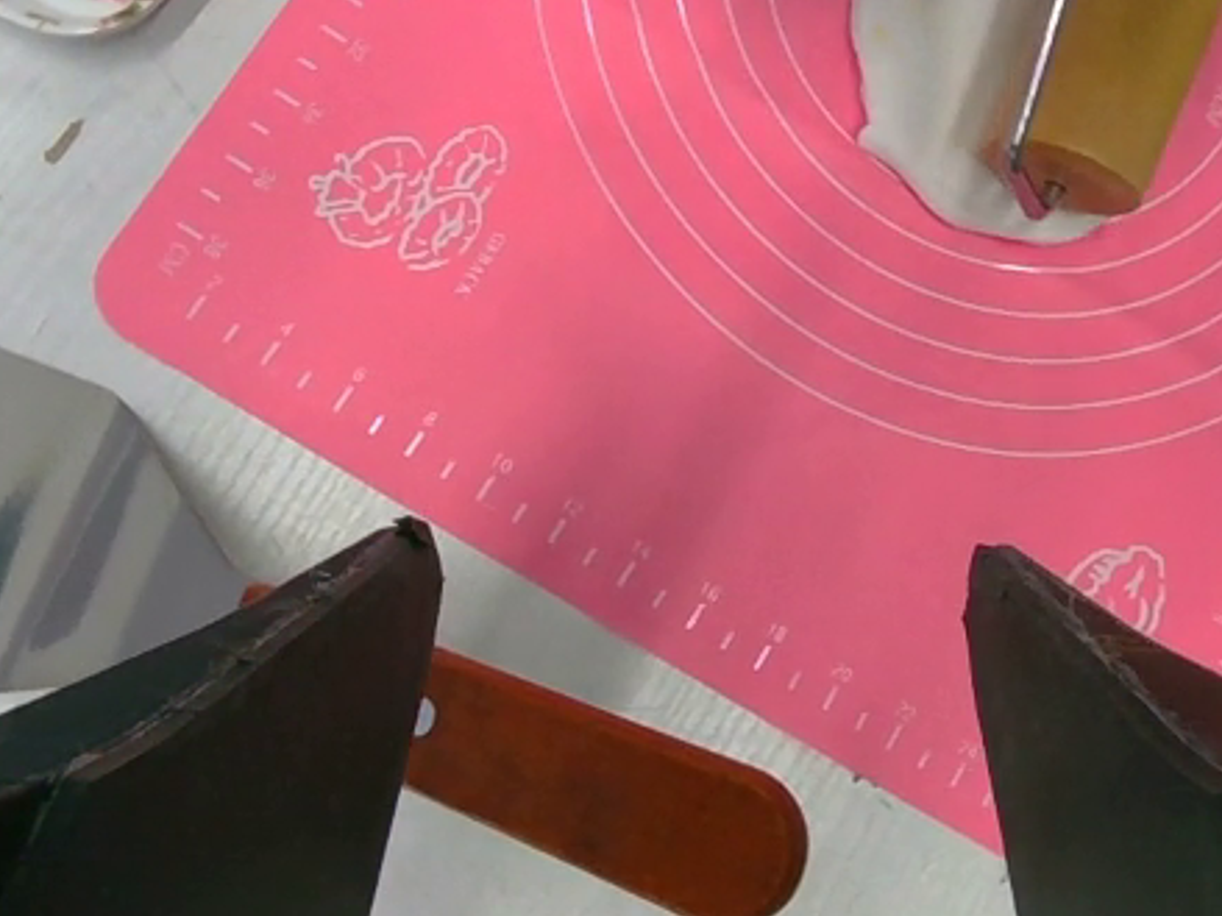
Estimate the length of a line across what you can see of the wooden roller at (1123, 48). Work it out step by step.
True size ≈ 3.8 cm
Edges: (1048, 16), (1192, 78)
Apparent size = √((1192 − 1048)² + (78 − 16)²) = 157 px
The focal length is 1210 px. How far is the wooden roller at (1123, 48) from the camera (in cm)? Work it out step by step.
Distance from the camera = focal length × true size / apparent size = 1210 × 3.8 / 157 = 29.3 cm
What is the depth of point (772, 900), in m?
0.191
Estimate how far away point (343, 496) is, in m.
0.276
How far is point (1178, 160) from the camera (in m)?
0.326
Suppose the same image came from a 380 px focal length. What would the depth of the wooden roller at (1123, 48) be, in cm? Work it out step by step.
Distance from the camera = focal length × true size / apparent size = 380 × 3.8 / 157 = 9.2 cm
